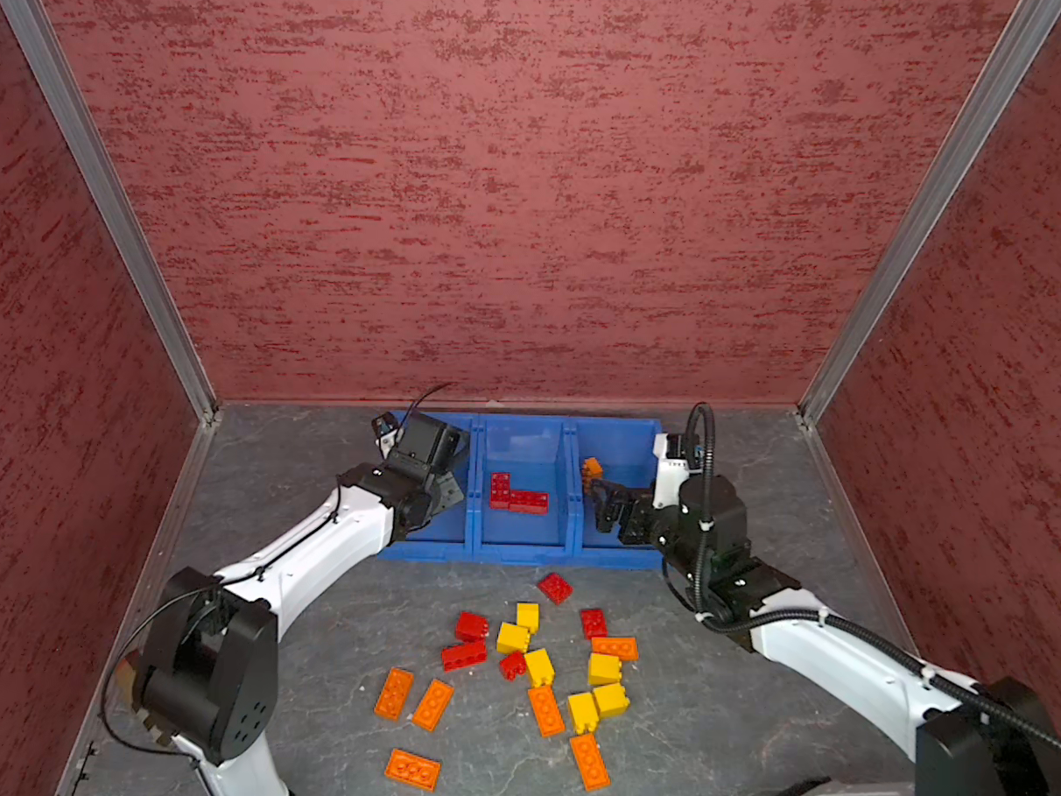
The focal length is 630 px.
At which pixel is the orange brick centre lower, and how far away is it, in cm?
(551, 722), 85.8 cm
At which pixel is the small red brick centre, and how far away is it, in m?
(515, 665), 0.888 m
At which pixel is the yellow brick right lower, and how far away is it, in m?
(611, 700), 0.856 m
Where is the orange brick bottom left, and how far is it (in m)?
(401, 765), 0.819 m
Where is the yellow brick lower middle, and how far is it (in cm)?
(582, 707), 85.1 cm
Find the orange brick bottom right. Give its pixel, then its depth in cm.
(594, 772), 81.7 cm
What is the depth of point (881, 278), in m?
1.018
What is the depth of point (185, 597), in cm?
46.0
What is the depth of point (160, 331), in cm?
110.9
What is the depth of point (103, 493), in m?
0.957
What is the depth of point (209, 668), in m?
0.494
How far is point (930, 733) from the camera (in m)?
0.434
